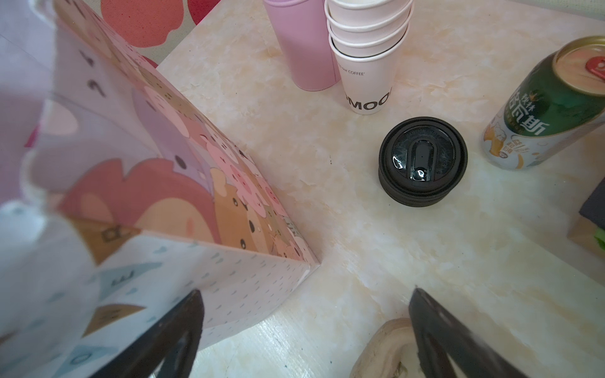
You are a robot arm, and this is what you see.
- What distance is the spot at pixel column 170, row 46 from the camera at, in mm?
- 582mm
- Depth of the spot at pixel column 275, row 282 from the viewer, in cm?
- 17.8cm
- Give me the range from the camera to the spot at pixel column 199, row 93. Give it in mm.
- 451mm
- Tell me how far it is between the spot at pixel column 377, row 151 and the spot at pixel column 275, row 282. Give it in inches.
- 8.5in
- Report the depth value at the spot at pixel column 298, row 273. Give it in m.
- 0.212m
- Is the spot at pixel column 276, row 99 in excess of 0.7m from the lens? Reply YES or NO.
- NO
